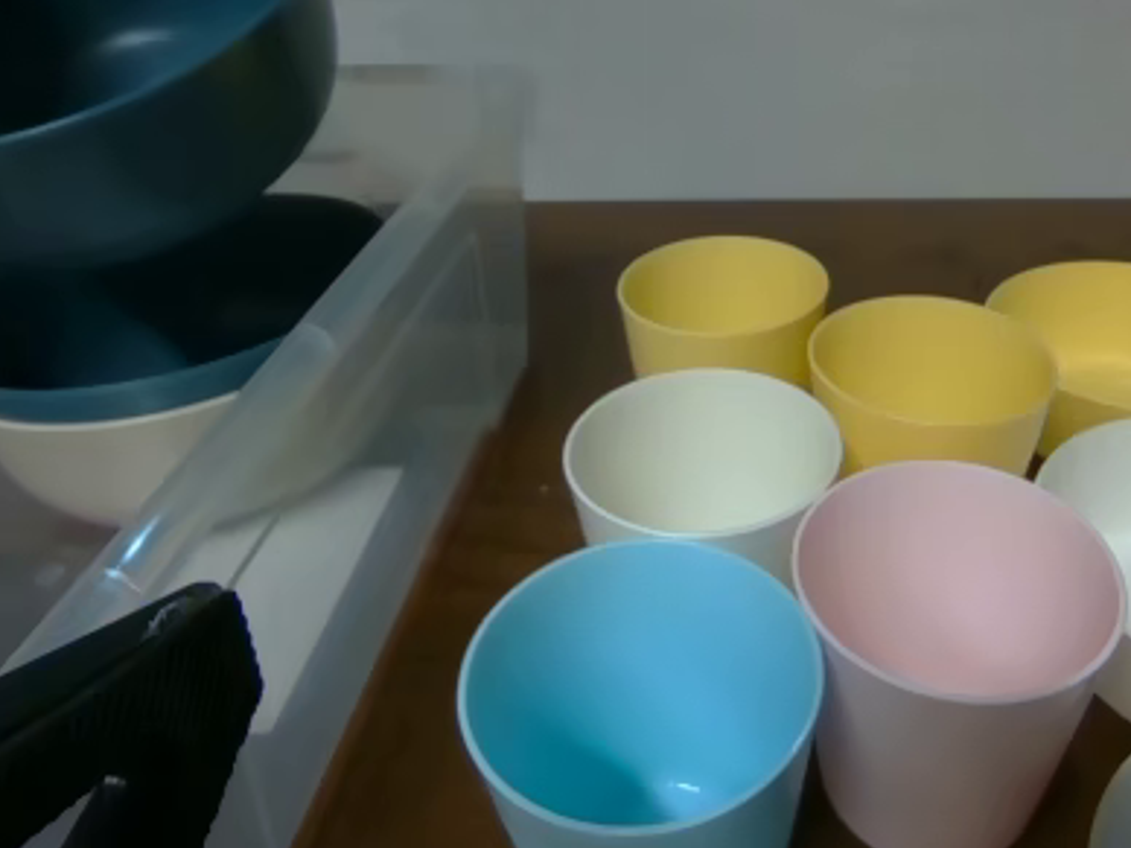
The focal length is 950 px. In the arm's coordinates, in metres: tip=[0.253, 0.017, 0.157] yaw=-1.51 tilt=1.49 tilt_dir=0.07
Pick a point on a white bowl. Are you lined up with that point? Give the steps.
White bowl: pixel (59, 450)
Going straight down, the gripper lands: below the picture
Gap right in the picture ~ -0.214 m
Gap up in the picture ~ 0.180 m
Picture right, in the arm's axes = (cos(yaw), sin(yaw)) = (cos(-1.51), sin(-1.51)) = (0.061, -0.998)
Picture up, in the arm's axes = (-sin(yaw), cos(yaw)) = (0.998, 0.061)
Move = gap right * picture right + gap up * picture up = -0.214 * (0.061, -0.998) + 0.180 * (0.998, 0.061) = (0.167, 0.225) m
Target = tip + move = (0.253, 0.017) + (0.167, 0.225) = (0.420, 0.242) m
Length of the move = sqrt(0.167**2 + 0.225**2) = 0.280 m
Lined up (within 0.02 m)? 0.280 >= 0.02, so no
